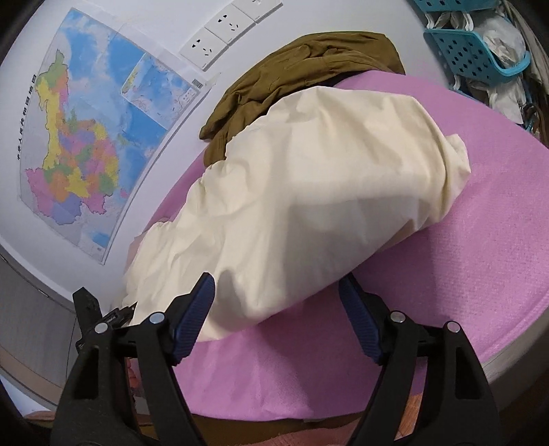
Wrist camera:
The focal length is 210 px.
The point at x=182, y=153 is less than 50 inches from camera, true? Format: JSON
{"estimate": true}

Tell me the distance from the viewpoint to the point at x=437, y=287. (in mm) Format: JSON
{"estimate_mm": 85}

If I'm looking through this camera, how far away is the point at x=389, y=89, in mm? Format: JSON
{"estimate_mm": 181}

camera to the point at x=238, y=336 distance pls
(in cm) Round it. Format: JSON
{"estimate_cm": 16}

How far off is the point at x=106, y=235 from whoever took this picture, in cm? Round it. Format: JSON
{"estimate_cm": 69}

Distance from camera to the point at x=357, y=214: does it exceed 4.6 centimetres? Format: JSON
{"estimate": true}

